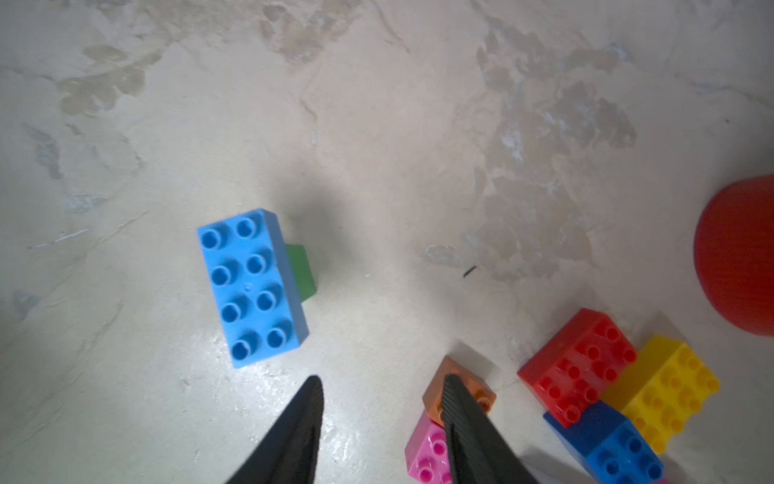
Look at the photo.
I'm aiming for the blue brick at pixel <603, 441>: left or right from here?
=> Right
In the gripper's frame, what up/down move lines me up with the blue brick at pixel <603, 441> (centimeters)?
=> Down by 7.2 centimeters
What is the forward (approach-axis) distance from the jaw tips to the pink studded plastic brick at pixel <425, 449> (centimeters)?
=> 3.2 centimeters
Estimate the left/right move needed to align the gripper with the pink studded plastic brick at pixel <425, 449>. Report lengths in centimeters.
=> Right by 2.5 centimeters
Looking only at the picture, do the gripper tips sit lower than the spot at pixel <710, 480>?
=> No
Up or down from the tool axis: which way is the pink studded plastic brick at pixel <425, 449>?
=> Down
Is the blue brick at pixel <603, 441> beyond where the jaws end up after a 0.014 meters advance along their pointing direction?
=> Yes
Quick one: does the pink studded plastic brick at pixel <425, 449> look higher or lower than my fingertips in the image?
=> Lower
